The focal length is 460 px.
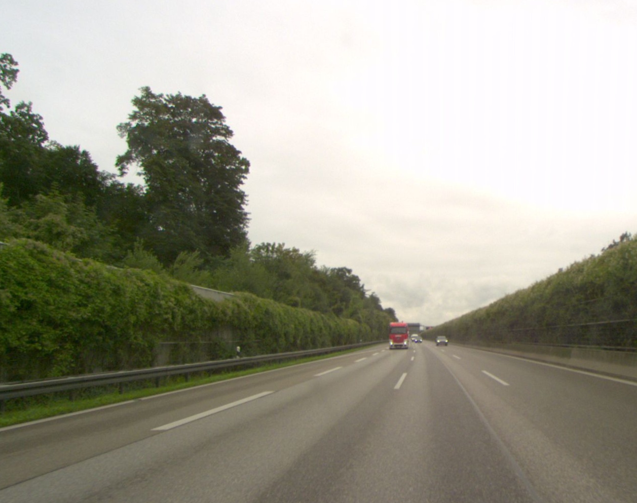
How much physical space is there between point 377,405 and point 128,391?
11333 mm

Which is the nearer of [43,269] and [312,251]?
[43,269]

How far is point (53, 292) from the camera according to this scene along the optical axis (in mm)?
15426

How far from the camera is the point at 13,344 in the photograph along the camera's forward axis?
1402 cm

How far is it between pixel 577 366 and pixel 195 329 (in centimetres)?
1761

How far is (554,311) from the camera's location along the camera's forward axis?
2278 centimetres

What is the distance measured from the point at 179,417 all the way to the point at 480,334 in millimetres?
49398

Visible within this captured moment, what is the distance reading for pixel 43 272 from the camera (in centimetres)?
1541

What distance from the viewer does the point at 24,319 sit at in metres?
14.4

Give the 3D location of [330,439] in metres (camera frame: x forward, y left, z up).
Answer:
(7.44, -0.21, -3.12)

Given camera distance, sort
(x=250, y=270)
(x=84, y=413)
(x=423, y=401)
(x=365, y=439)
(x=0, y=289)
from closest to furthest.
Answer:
(x=365, y=439) → (x=423, y=401) → (x=84, y=413) → (x=0, y=289) → (x=250, y=270)

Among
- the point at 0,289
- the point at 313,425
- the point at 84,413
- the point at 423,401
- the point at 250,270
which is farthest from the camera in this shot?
the point at 250,270

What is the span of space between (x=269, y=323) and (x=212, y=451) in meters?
25.2

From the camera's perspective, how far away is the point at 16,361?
1470cm

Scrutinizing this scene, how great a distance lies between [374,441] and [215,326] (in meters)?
19.2

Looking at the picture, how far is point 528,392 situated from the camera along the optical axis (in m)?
11.6

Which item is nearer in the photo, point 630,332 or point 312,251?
point 630,332

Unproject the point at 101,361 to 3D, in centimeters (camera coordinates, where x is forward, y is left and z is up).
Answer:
(1795, 723, -401)

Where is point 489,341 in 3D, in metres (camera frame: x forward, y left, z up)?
(44.64, -17.76, -9.03)

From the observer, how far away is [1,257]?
14256 mm

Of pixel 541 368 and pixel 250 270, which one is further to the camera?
pixel 250 270

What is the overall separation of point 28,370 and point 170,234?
111 feet

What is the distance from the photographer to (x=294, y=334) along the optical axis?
125ft
